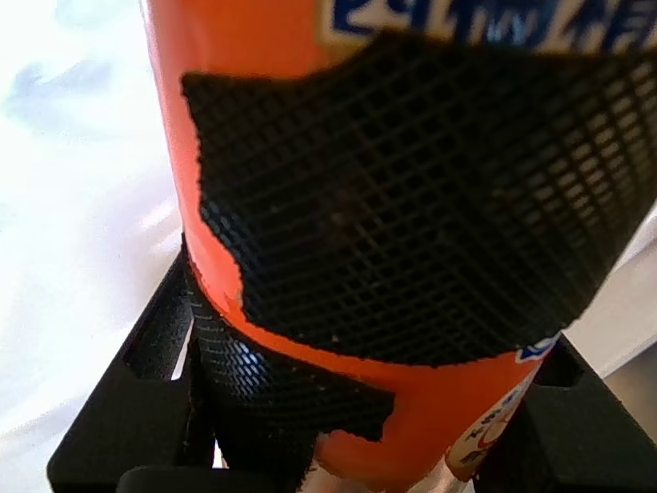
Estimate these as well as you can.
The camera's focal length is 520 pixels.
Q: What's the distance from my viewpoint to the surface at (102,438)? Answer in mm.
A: 76 millimeters, roughly.
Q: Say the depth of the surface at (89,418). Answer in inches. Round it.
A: 3 inches.
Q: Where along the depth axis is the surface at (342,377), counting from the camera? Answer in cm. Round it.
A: The depth is 7 centimeters.
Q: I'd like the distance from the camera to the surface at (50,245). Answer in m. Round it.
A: 0.41 meters.
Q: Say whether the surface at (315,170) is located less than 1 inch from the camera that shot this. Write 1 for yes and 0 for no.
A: 0
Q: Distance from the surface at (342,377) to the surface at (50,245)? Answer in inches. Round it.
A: Roughly 16 inches.
